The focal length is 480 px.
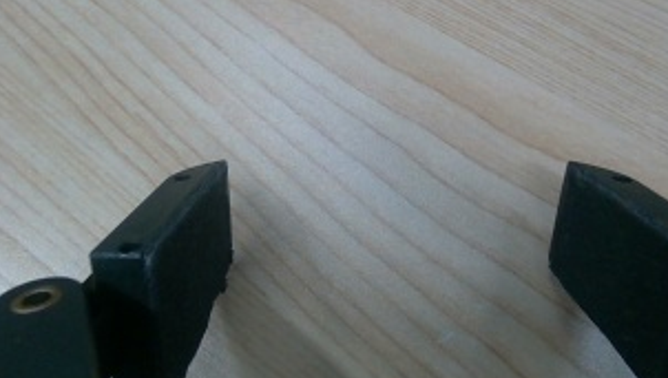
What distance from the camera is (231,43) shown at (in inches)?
5.44

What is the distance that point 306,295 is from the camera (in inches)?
4.11

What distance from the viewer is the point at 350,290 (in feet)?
0.34

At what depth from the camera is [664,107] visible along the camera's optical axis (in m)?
0.12

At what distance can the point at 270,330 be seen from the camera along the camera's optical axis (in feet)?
0.33

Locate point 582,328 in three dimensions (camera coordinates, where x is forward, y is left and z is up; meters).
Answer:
(0.098, -0.051, -0.029)

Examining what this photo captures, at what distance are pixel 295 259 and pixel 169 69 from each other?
68 millimetres

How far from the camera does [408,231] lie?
0.11 m

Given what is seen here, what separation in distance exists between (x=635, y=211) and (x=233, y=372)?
0.08 metres

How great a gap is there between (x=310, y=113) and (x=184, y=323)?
0.221ft

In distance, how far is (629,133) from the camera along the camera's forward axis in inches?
4.65

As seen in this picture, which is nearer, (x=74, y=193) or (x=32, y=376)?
(x=32, y=376)

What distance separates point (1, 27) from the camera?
146 millimetres

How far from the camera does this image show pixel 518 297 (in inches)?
4.01

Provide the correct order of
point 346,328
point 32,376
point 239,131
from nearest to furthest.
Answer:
1. point 32,376
2. point 346,328
3. point 239,131

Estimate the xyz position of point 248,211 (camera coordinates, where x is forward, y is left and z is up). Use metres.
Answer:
(0.114, 0.020, -0.005)

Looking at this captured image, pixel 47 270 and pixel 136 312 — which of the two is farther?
pixel 47 270

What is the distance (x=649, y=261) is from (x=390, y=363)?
51 mm

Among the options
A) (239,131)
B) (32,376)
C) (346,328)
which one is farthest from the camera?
(239,131)

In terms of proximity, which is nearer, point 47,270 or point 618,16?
point 47,270

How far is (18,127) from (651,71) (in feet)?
0.56

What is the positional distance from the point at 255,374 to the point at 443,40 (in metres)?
0.10

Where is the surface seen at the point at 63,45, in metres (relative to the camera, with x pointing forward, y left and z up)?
(0.141, 0.080, 0.042)
